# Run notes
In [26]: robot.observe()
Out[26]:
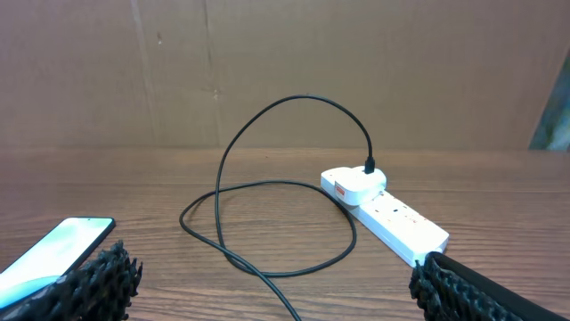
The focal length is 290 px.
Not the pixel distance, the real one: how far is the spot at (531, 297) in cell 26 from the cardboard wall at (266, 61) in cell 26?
513 mm

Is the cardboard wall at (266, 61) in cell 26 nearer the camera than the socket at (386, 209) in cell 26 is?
No

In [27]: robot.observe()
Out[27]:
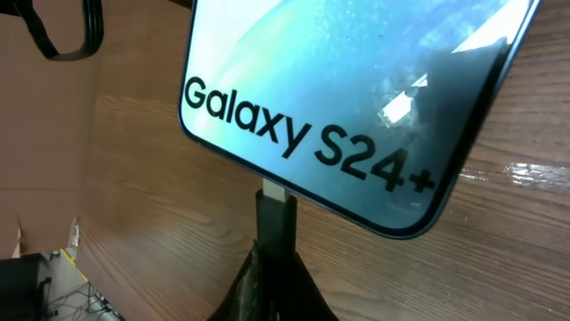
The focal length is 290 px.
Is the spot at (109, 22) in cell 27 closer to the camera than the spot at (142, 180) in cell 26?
No

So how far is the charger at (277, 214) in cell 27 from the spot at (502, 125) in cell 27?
238 mm

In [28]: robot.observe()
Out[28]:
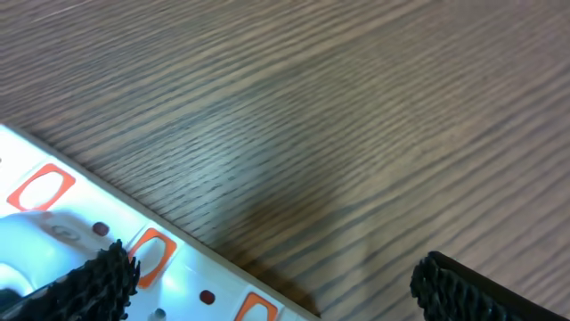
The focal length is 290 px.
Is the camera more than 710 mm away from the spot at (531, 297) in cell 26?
No

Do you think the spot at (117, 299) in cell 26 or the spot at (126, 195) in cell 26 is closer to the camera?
The spot at (117, 299) in cell 26

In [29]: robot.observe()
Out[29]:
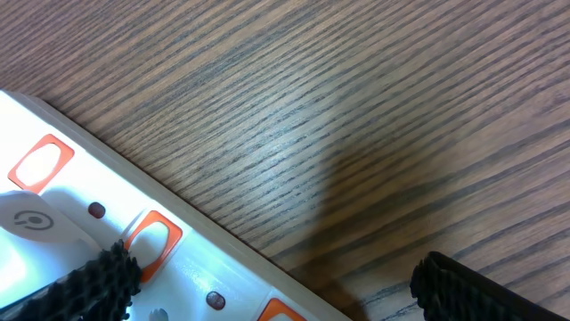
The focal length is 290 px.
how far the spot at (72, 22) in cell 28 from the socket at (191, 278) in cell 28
151 mm

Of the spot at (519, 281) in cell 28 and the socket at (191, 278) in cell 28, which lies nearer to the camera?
The socket at (191, 278) in cell 28

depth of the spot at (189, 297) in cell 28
120 mm

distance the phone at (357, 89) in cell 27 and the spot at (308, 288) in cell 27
46 mm

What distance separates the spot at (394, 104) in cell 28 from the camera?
174 mm

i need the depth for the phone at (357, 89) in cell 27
59 mm

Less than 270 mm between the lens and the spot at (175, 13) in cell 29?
Yes

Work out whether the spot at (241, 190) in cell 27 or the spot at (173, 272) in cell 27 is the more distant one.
The spot at (173, 272) in cell 27

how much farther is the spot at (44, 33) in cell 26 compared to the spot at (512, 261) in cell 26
244 mm

